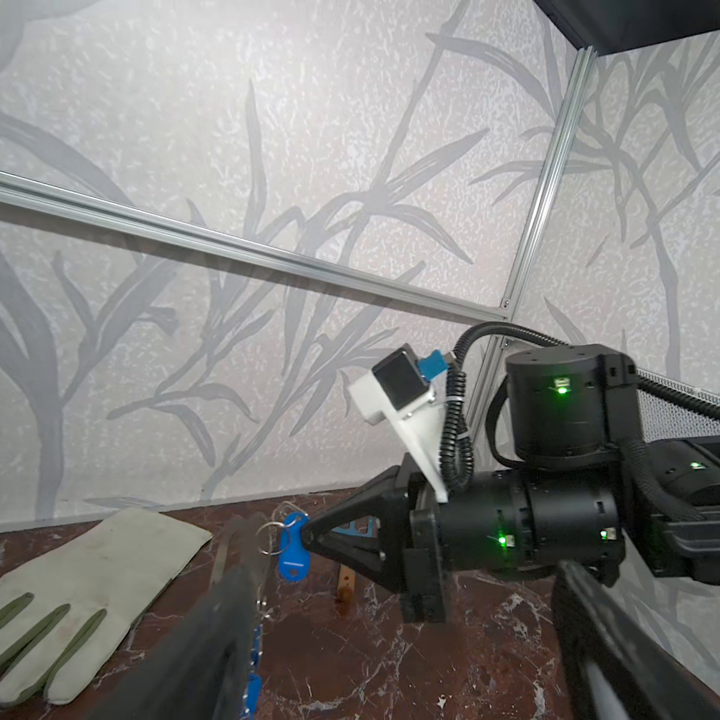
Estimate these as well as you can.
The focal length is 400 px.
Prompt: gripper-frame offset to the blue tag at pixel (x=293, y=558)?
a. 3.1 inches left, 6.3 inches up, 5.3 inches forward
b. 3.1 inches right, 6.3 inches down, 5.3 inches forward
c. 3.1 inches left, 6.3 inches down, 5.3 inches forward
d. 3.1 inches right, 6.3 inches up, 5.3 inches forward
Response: c

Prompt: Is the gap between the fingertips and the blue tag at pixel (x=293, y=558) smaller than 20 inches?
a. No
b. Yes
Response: b

